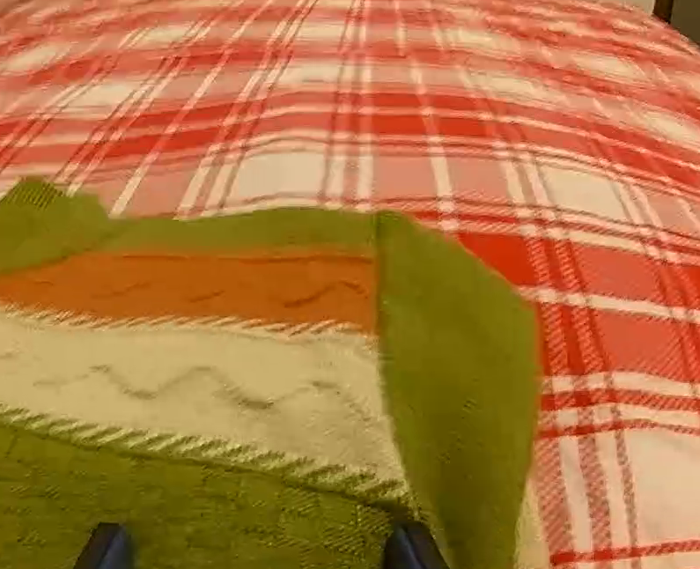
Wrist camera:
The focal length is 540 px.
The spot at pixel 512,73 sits 43.6 cm from the camera.
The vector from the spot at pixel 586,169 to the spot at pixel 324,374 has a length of 24.6 cm.
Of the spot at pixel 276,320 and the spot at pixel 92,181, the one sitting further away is the spot at pixel 92,181.
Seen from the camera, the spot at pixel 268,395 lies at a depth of 12.7 cm.
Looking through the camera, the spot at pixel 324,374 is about 13.3 cm away.
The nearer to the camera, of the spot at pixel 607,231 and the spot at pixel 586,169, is the spot at pixel 607,231.
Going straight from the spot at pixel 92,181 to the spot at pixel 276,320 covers 19.5 cm.
